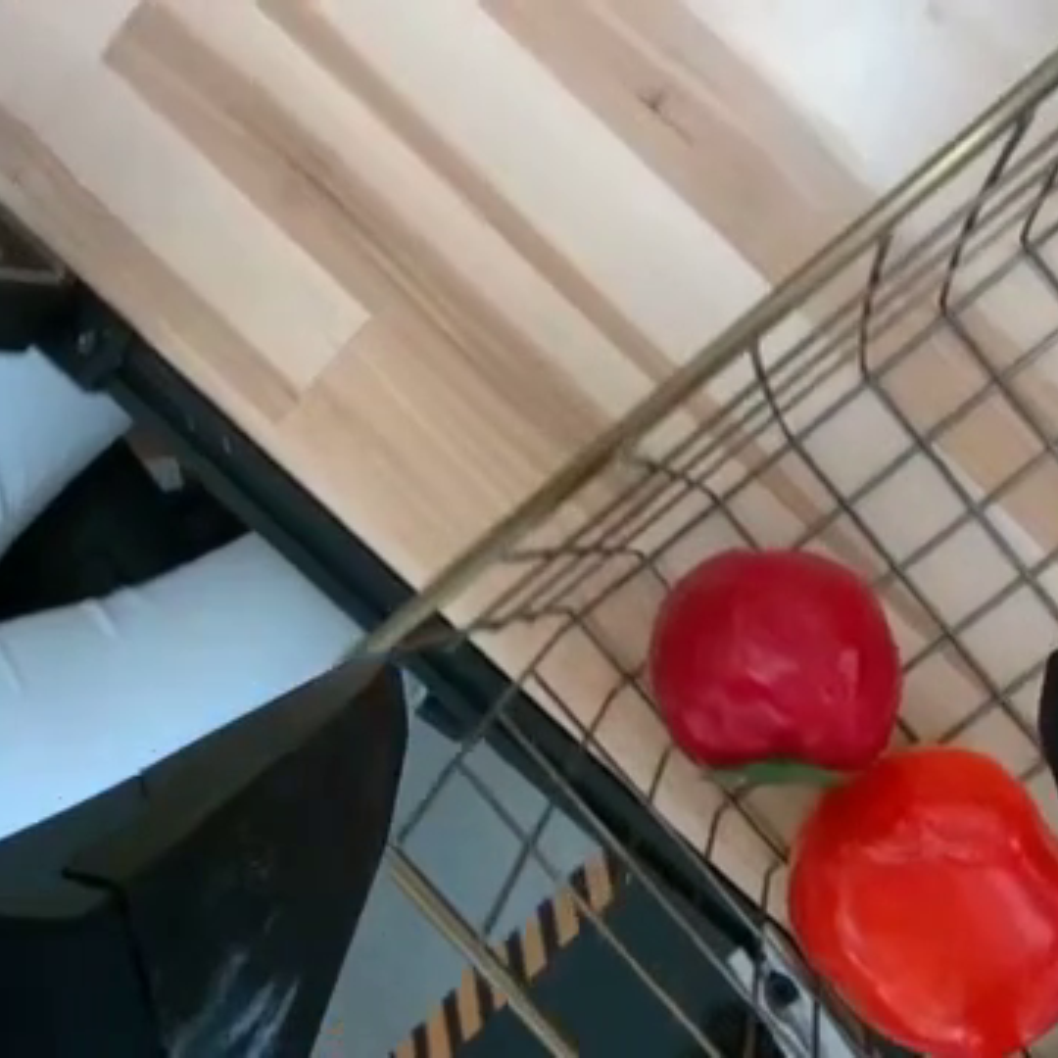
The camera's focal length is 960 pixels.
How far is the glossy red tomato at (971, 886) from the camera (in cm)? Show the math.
True span ≈ 6.6 cm
Edge pixels: (835, 986), (1046, 832)
Span in pixels = √((1046 − 835)² + (986 − 832)²) = 261 px
Distance from the camera = focal length × true span ÷ span in pixels = 960 × 6.6 ÷ 261 = 24.3 cm
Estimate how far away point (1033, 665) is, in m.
0.283
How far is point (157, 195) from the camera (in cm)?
28.6
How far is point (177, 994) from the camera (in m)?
0.064
